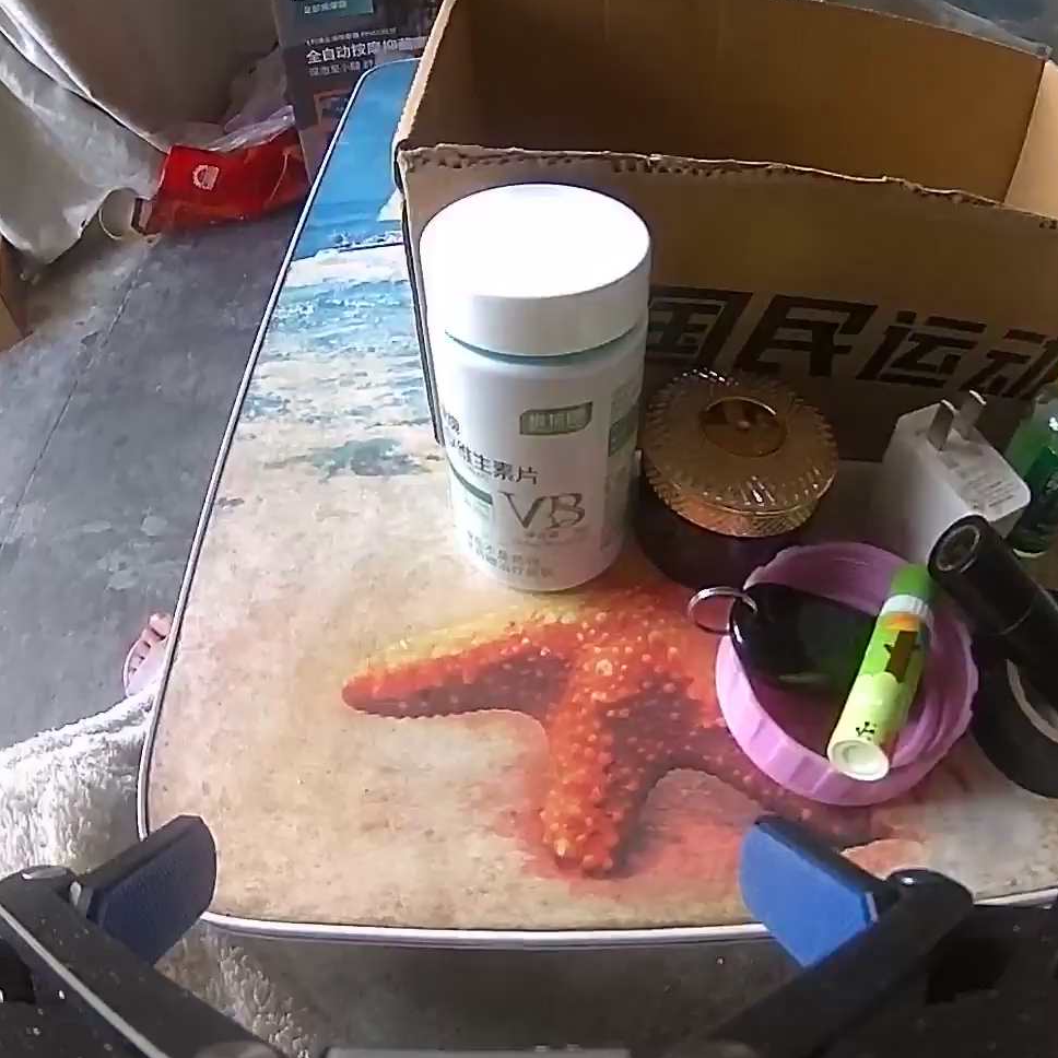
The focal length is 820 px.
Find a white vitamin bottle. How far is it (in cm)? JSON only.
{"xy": [535, 275], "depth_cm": 16.2}
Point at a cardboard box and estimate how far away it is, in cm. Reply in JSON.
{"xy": [886, 211], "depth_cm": 18.1}
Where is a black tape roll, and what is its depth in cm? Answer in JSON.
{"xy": [1038, 754], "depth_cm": 19.5}
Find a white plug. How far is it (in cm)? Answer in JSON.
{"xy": [941, 472], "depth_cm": 21.0}
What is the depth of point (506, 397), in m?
0.183
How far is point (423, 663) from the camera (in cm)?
24.1
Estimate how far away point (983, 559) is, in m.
0.184
